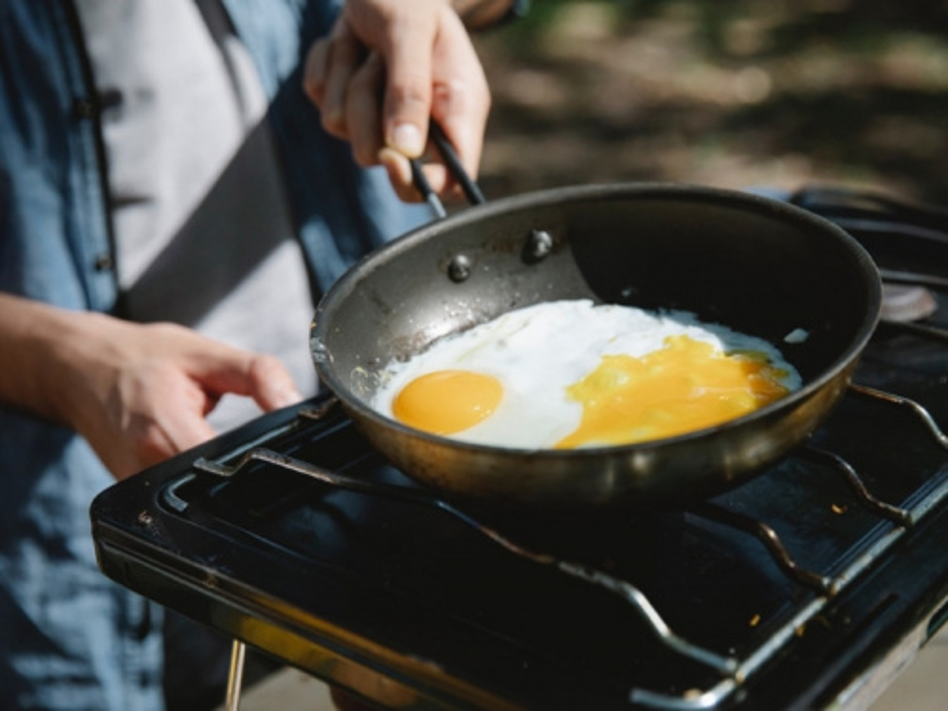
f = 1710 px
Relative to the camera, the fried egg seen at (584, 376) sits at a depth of 62.8 centimetres.
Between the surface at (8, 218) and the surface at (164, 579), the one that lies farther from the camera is the surface at (8, 218).
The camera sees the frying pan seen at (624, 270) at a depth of 68.9 centimetres.
